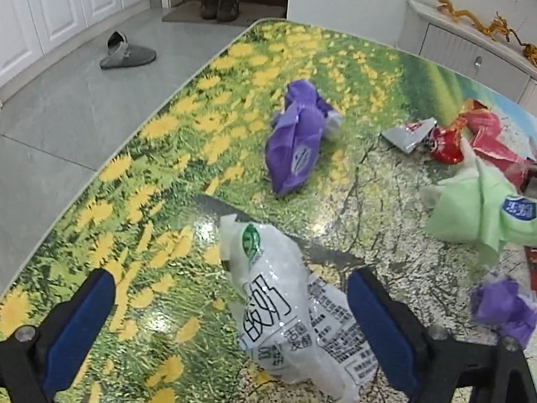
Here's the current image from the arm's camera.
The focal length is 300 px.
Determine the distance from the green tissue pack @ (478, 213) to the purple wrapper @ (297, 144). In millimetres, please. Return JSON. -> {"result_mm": 133}
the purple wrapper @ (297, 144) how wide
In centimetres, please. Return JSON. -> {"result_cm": 3.4}
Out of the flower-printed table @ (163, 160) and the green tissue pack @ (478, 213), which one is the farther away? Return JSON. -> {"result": "flower-printed table"}
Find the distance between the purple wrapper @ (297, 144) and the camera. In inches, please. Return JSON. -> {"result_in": 7.6}
